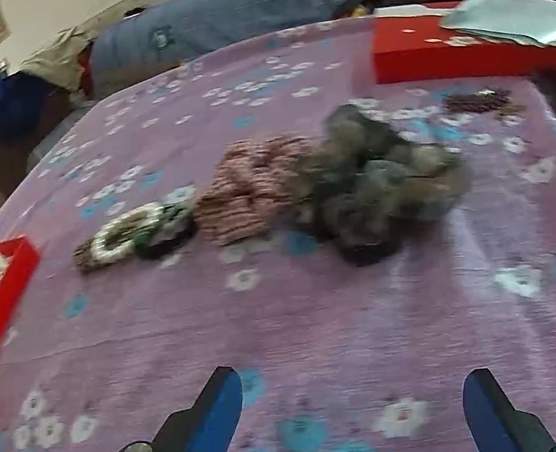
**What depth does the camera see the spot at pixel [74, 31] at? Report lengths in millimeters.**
1843

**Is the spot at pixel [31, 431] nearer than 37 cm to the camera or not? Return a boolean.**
true

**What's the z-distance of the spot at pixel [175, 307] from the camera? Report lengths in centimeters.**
23.8

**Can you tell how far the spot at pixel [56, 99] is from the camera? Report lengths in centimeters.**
179.4

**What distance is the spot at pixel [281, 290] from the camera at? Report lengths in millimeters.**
219

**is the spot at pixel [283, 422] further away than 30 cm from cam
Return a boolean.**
false

